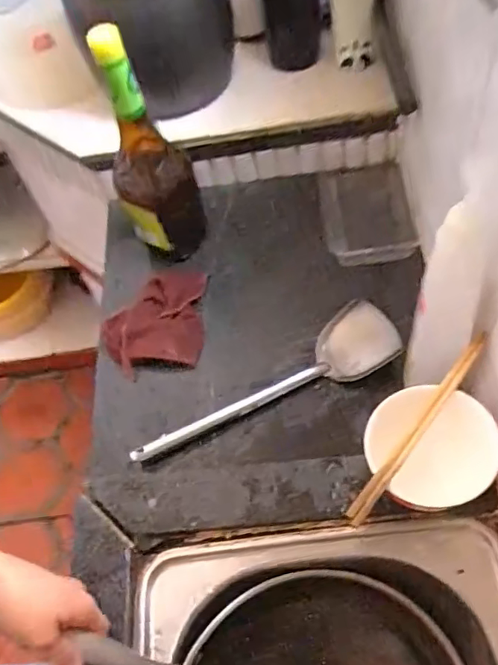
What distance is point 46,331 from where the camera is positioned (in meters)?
1.596

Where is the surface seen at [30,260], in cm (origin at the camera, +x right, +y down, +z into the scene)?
(-48.9, -12.4, 135.1)

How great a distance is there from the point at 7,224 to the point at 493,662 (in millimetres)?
1370

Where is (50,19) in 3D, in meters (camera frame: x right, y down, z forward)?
(-0.283, -0.426, 0.966)

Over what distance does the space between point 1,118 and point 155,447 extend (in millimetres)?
633

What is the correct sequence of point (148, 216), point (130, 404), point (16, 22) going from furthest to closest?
point (16, 22) → point (148, 216) → point (130, 404)

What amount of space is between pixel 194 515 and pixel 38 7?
83.8 centimetres

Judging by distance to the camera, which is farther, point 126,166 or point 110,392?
point 126,166

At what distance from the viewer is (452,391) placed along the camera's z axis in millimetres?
499

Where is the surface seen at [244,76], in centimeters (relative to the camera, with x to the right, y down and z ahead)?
(0.3, -34.2, 90.4)

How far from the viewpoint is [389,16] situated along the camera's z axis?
2.721 feet

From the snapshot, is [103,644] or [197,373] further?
[197,373]

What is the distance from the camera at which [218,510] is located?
1.787ft

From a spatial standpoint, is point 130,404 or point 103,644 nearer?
point 103,644

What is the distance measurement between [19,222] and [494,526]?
1.273 metres

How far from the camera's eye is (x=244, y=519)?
0.536m

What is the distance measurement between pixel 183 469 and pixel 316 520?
16.3cm

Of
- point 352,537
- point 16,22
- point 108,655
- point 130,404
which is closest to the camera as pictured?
point 108,655

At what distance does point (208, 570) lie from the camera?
66.3 centimetres

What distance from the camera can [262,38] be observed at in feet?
3.177

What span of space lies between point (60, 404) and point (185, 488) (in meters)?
1.175

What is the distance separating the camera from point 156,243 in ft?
2.633

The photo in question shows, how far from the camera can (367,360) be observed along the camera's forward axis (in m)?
0.643
